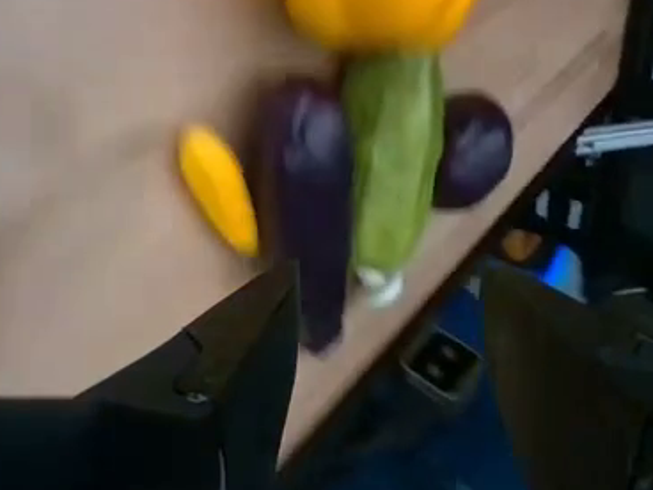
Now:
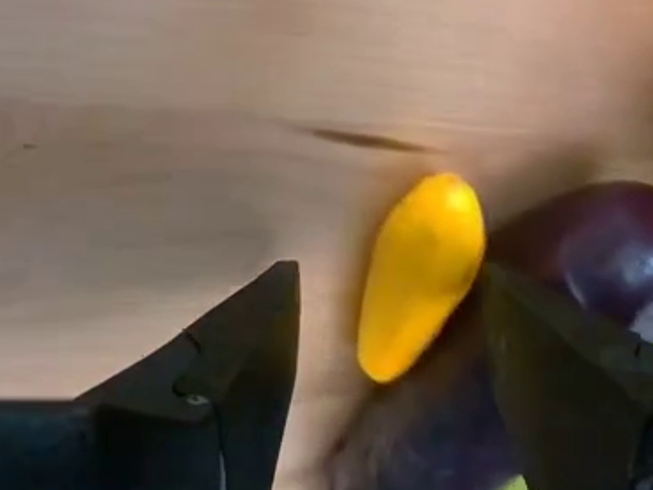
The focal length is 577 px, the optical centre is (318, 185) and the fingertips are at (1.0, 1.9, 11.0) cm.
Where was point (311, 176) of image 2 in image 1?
[127, 166]
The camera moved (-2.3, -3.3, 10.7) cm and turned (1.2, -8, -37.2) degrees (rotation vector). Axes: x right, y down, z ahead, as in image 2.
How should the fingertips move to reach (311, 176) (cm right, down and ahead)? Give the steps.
In image 1: (127, 166)
Lens distortion: small
With the camera's turn undone = (127, 166) rotated by (-1.2, 8, 37.2) degrees = (252, 95)
Parallax in y = 95 - 176 = -81 px
Pixels from centre = 95 - 185 = -90 px
Depth = (focal length * move down - pixels from centre * move ahead) / parallax = (577 * (-3.3) - (-90) * 10.7) / (-81) = (-1904.1 - (-963)) / (-81) = -941.1 / (-81) = 11.6 cm
Right of the camera = (x - centre x) * depth / focal length = (311 - 318) * 11.6 / 577 = -0.1 cm
Down from the camera = (y - centre y) * depth / focal length = (176 - 185) * 11.6 / 577 = -0.2 cm
From the fingertips = (right, down, depth) - fingertips = (-0.1, -0.2, 11.6) - (1.0, 1.9, 11.0) = (-1.1, -2.1, 0.6) cm
Between the fingers? maybe
